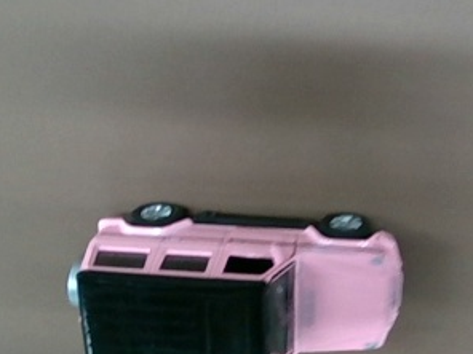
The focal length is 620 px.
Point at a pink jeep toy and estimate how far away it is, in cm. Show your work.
Location: (210, 292)
Endpoints: (69, 282), (400, 299)
Apparent size = √((400 − 69)² + (299 − 282)²) = 331 px
Actual size ≈ 12.8 cm
Distance = focal length × actual size ÷ apparent size = 620 × 12.8 ÷ 331 = 24.0 cm
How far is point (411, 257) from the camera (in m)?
0.270
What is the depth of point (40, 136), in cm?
26.4
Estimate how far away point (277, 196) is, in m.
0.265
